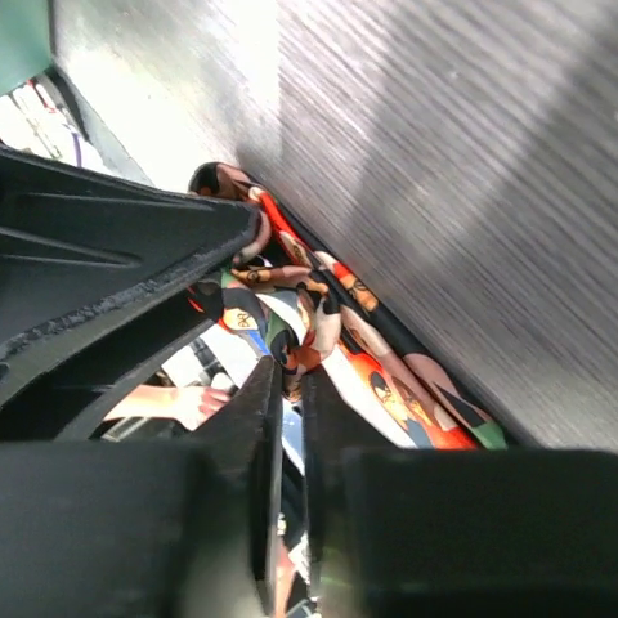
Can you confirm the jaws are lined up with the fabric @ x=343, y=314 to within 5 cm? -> Yes.
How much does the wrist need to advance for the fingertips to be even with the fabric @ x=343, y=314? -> That'd be 0.008 m.
